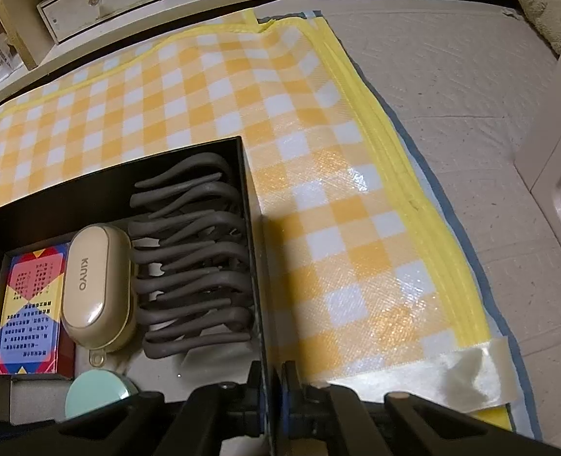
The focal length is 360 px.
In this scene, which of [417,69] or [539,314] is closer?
[539,314]

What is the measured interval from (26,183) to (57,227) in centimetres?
11.6

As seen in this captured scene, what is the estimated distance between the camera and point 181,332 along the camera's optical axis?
0.514 feet

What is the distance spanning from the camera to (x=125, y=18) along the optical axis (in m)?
0.41

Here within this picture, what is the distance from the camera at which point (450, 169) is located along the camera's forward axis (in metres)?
0.26

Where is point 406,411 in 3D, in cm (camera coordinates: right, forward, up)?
(3.1, 7.6, -4.4)

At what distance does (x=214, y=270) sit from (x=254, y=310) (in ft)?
0.09

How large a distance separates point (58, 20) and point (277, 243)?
49.7 cm

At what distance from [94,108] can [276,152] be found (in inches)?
7.84

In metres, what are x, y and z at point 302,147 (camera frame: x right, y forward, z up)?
(0.015, 0.245, 0.055)

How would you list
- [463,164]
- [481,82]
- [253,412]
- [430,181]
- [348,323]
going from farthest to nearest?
[481,82]
[463,164]
[430,181]
[348,323]
[253,412]

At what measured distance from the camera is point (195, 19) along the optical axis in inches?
16.44

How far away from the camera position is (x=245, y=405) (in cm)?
8.9

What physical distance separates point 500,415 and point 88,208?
26.0 centimetres

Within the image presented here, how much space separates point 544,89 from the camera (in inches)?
12.07

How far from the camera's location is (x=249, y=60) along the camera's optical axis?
29.5 centimetres

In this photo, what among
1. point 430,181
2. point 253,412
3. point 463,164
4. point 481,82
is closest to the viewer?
point 253,412

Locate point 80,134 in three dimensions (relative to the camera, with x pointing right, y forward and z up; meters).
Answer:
(-0.183, 0.293, 0.092)

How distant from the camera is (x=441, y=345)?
0.16m

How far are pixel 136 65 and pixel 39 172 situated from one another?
5.61 inches

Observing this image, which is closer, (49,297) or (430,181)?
(49,297)

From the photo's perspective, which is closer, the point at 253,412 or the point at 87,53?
the point at 253,412

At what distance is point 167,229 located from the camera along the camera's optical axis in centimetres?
17.6
